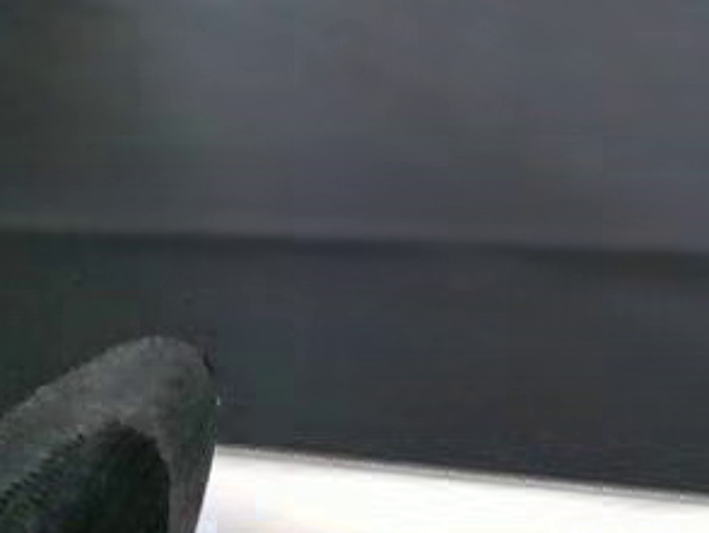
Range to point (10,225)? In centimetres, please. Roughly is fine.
32 cm

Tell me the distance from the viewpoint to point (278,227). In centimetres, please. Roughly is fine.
32 cm

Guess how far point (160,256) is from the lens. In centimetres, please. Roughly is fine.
31 cm

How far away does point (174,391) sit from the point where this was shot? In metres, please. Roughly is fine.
0.09 m

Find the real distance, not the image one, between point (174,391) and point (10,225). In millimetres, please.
245 mm

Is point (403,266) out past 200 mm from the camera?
yep

